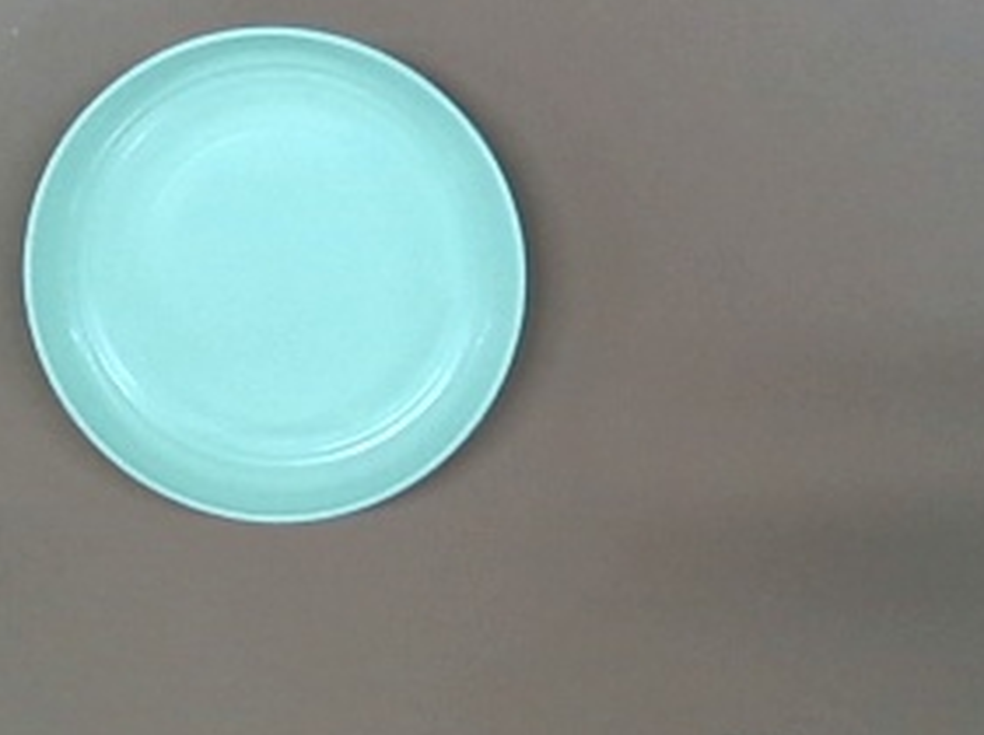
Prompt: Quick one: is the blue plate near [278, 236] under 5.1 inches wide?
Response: No.

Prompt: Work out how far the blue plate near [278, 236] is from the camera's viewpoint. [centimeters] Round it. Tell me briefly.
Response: The blue plate near [278, 236] sits 55 centimeters from the camera.

